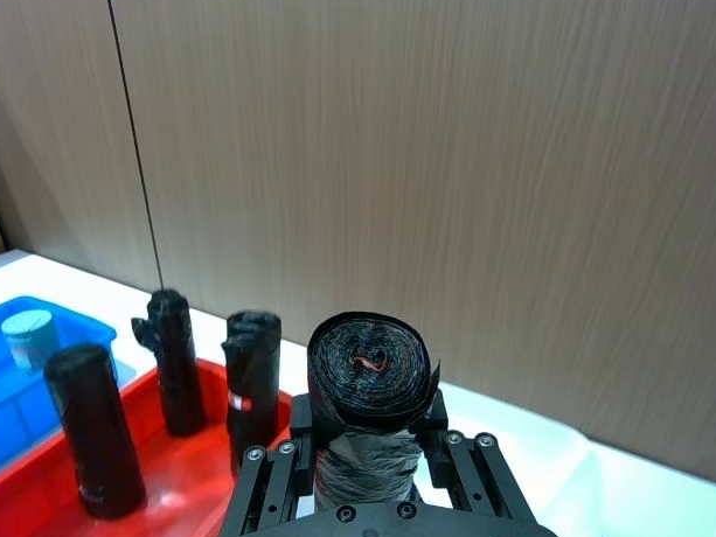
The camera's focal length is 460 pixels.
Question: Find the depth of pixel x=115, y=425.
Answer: 37 centimeters.

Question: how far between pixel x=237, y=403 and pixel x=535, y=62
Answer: approx 39 centimeters

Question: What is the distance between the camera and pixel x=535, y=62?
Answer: 38 centimeters or so.

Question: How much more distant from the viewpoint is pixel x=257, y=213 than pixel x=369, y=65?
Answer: Depth difference is 14 centimeters.

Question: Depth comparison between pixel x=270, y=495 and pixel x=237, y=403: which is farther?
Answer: Pixel x=237, y=403 is further.

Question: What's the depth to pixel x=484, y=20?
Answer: About 38 centimeters.

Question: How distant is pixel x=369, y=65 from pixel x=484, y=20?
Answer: Around 11 centimeters, point to point.

